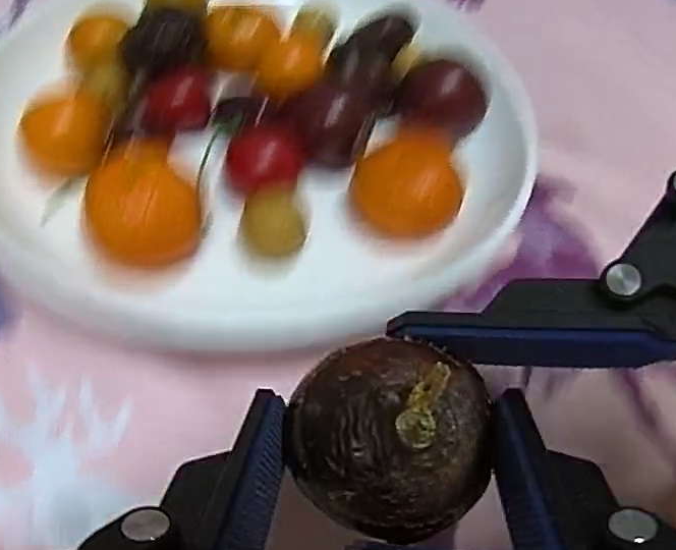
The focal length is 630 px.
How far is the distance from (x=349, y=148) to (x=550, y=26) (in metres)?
0.224

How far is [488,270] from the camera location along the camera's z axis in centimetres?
25.9

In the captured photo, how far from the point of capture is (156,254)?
209mm

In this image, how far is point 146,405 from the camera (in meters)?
0.202

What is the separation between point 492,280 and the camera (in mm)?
257

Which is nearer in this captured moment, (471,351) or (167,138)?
(471,351)

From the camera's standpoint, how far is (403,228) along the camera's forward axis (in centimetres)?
23.9

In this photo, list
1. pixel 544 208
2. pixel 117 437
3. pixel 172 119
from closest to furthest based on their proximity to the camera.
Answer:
1. pixel 117 437
2. pixel 172 119
3. pixel 544 208

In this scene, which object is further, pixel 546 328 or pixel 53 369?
pixel 53 369

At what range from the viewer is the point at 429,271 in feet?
0.761

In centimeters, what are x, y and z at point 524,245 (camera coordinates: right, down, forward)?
(8.3, -1.3, 27.1)

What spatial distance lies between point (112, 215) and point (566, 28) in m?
0.331

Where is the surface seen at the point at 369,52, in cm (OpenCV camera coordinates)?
(1.3, -10.3, 27.7)

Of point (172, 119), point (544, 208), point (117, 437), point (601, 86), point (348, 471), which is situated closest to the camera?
point (348, 471)

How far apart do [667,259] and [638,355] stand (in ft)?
0.066

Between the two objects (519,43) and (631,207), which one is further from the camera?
(519,43)

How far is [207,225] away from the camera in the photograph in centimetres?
24.2

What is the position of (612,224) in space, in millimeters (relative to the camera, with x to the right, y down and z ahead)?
(134, -24, 287)

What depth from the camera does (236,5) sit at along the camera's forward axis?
0.935ft

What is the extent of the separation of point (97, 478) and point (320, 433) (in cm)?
11.3

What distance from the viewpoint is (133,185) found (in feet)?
0.667

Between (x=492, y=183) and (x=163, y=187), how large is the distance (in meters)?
0.135

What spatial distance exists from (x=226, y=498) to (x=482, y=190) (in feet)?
0.658
